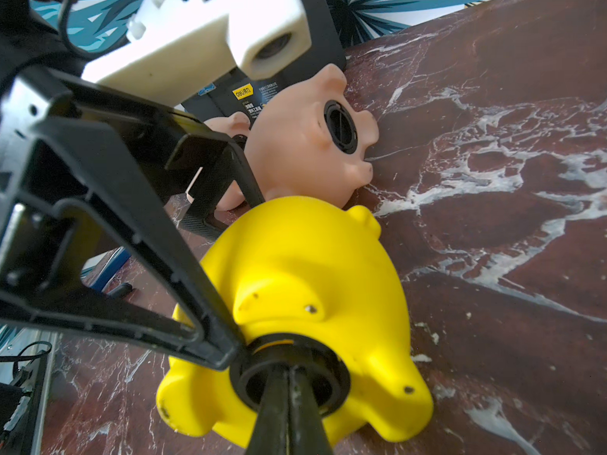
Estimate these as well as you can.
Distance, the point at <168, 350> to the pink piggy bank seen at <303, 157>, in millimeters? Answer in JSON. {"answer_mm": 142}
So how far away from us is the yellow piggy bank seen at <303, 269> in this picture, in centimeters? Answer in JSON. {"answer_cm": 9.1}
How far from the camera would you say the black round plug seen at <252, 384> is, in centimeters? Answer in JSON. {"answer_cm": 9.3}
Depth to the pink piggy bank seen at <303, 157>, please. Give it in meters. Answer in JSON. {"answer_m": 0.189}
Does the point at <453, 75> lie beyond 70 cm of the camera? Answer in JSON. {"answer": false}
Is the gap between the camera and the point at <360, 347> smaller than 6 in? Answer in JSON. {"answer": true}
